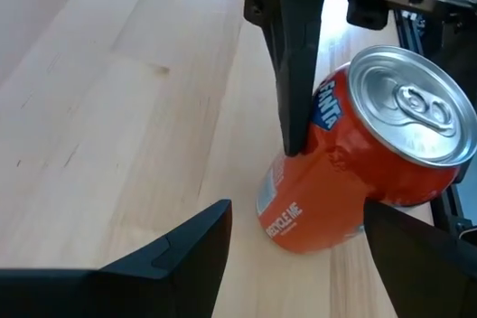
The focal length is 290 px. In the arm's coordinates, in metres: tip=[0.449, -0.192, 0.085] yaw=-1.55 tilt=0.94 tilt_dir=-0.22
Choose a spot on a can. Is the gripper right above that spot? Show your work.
Can: at (394, 130)
Where the gripper would land: (244, 263)
Gap right in the picture ≈ 0.021 m
Gap up in the picture ≈ 0.019 m
Picture right, in the arm's axes = (cos(yaw), sin(yaw)) = (cos(-1.55), sin(-1.55)) = (0.021, -1.000)
Picture up, in the arm's axes = (-sin(yaw), cos(yaw)) = (1.000, 0.021)
Move = gap right × picture right + gap up × picture up = 0.021 × (0.021, -1.000) + 0.019 × (1.000, 0.021) = (0.019, -0.021) m
Goal = tip + move = (0.449, -0.192) + (0.019, -0.021) = (0.468, -0.213) m
Length of the move = √(0.019² + (-0.021)²) = 0.028 m
Lined up (within 0.02 m)? 0.028 ≥ 0.02, so no
